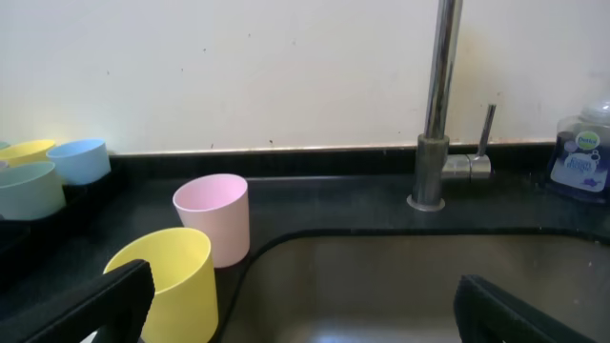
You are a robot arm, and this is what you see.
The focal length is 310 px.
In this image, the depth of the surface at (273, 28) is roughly 0.435 meters.
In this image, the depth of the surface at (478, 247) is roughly 0.378 meters.
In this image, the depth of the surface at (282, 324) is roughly 0.388 meters.
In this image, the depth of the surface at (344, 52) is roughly 0.443 meters.
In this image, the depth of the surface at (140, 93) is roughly 0.483 meters.
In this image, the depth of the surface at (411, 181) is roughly 0.477 meters.
